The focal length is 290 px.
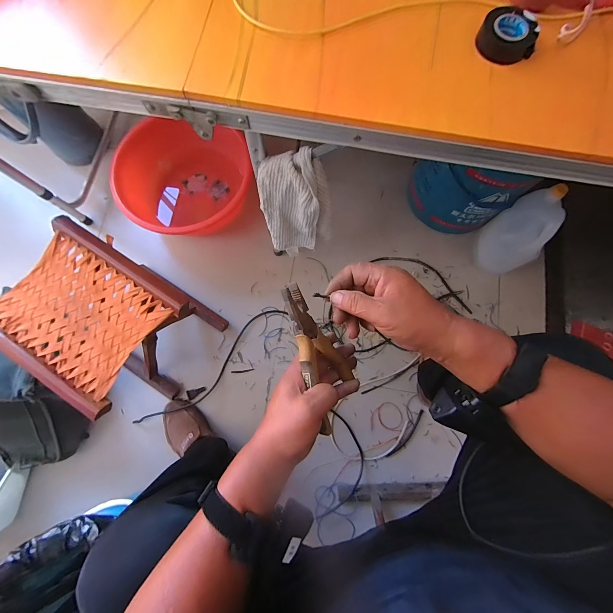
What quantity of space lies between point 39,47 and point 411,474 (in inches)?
40.06

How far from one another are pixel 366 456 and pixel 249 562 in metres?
0.54

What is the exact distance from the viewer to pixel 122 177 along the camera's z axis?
775mm

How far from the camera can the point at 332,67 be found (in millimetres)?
328

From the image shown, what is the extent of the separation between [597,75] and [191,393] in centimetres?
91.9

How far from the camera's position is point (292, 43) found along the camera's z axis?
0.33 m

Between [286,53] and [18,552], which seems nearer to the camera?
[286,53]

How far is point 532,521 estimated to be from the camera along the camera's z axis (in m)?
0.32

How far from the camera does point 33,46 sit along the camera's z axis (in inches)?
13.87

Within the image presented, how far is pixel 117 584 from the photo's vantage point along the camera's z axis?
309 mm

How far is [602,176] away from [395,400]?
0.60 meters

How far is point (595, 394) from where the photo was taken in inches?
9.62

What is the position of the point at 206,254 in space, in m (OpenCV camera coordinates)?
(-0.317, -0.163, 0.907)

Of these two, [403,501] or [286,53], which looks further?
[403,501]

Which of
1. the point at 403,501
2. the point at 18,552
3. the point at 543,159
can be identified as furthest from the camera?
the point at 403,501

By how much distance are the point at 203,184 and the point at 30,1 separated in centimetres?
52.8

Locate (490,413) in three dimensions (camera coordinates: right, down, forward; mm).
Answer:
(181, 106, 282)

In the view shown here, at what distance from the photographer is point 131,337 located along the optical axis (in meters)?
0.53

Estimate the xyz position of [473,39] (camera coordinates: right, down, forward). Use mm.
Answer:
(193, -308, 330)

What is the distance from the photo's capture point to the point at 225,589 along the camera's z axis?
24.4 centimetres

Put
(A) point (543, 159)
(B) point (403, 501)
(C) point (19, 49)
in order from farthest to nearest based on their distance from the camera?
(B) point (403, 501) → (C) point (19, 49) → (A) point (543, 159)

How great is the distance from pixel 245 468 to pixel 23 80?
0.52m

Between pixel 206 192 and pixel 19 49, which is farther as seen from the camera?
pixel 206 192
